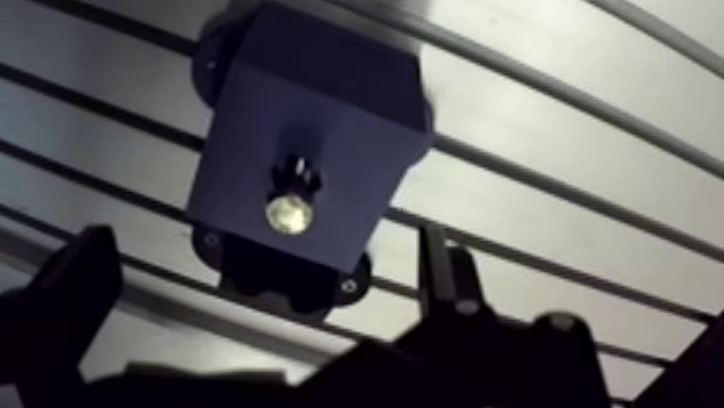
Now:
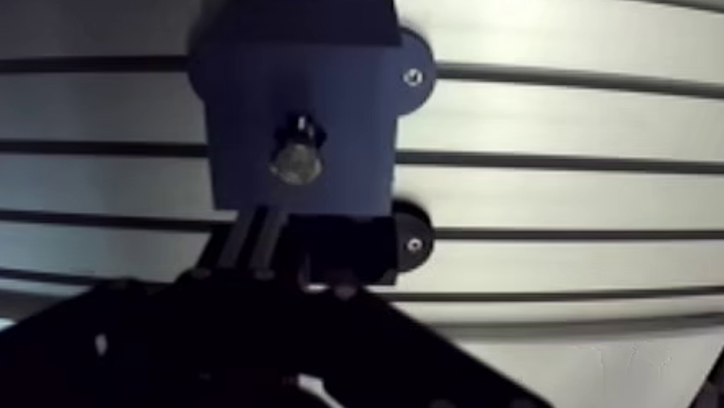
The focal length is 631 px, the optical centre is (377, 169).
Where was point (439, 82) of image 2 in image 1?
[431, 151]
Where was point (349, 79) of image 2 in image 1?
[363, 143]
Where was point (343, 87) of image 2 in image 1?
[353, 148]
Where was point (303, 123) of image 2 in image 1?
[302, 166]
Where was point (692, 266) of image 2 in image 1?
hidden
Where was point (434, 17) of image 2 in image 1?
[448, 91]
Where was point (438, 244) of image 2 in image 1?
[371, 291]
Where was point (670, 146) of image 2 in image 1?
[612, 269]
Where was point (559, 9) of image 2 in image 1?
[564, 121]
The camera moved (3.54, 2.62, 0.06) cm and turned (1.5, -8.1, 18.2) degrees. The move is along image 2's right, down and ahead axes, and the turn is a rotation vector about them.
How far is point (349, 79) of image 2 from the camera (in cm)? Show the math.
In image 1: (363, 143)
Lens distortion: small
Without the rotation = (363, 143) rotated by (-1.5, 8.1, -18.2) degrees = (446, 151)
Disparity in x = 446 - 349 = 97 px
Pixels from centre = 446 - 377 = 69 px
Depth = (focal length * move right - pixels from centre * move ahead) / disparity = (631 * 3.54 - 69 * 0.06) / 97 = (2233.74 - 4.14) / 97 = 2229.6 / 97 = 23.0 cm
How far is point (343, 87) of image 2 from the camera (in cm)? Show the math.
In image 1: (353, 148)
Lens distortion: small
Without the rotation = (353, 148) rotated by (-1.5, 8.1, -18.2) degrees = (438, 159)
Disparity in x = 438 - 343 = 95 px
Pixels from centre = 438 - 377 = 61 px
Depth = (focal length * move right - pixels from centre * move ahead) / disparity = (631 * 3.54 - 61 * 0.06) / 95 = (2233.74 - 3.66) / 95 = 2230.08 / 95 = 23.5 cm
